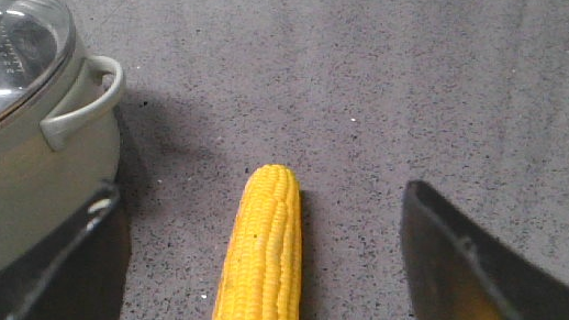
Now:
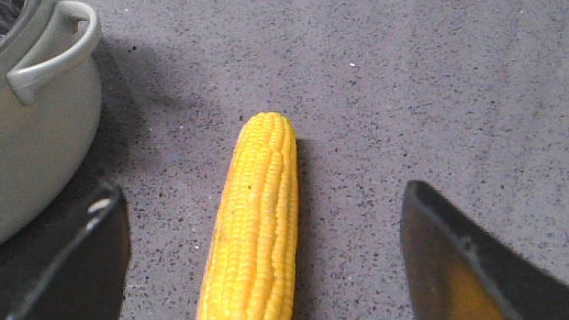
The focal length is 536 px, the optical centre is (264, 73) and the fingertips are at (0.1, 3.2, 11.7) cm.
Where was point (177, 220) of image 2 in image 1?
[184, 270]
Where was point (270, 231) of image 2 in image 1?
[275, 279]
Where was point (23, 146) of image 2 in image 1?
[49, 191]
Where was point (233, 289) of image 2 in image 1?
out of view
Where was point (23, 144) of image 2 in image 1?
[49, 189]
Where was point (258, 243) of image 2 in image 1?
[264, 290]
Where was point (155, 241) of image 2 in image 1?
[163, 290]
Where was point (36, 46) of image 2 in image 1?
[67, 97]
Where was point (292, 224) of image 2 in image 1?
[296, 273]
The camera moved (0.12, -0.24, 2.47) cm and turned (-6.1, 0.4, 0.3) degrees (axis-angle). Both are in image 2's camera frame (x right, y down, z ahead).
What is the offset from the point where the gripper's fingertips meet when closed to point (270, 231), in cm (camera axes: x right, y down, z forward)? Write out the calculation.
Same point in image 1: (275, 279)
Lens distortion: small, but there's too little parallax to triangulate reliably
Estimated depth: about 29.4 cm
Right of the camera = (x - centre x) * depth / focal length = (270 - 264) * 29.4 / 536 = 0.3 cm
Down from the camera = (y - centre y) * depth / focal length = (231 - 73) * 29.4 / 536 = 8.7 cm
From the fingertips = (right, down, depth) - fingertips = (0.3, 8.7, 29.4) - (0.1, 3.2, 11.7) = (0.2, 5.5, 17.7) cm
Between the fingers? no
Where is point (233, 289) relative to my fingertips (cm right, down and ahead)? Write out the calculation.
Same point in image 1: out of view, so can't triangulate
Estimated depth: about 27.0 cm
Right of the camera = (x - centre x) * depth / focal length = (233 - 264) * 27.0 / 536 = -1.6 cm
Down from the camera = (y - centre y) * depth / focal length = (289 - 73) * 27.0 / 536 = 10.9 cm
From the fingertips = (right, down, depth) - fingertips = (-1.6, 10.9, 27.0) - (0.1, 3.2, 11.7) = (-1.7, 7.7, 15.3) cm
Between the fingers? no
